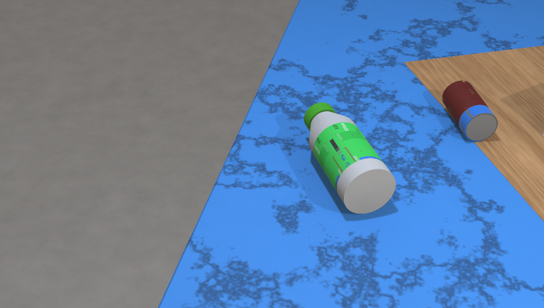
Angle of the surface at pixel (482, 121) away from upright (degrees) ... 0
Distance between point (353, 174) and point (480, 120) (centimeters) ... 16.9
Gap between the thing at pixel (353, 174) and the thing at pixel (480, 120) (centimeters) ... 10.6
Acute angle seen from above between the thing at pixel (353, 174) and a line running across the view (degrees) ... 72
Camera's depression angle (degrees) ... 36
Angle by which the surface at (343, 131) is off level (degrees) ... 4
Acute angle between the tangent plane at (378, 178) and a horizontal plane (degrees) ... 90
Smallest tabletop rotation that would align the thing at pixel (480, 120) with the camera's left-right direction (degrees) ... 81
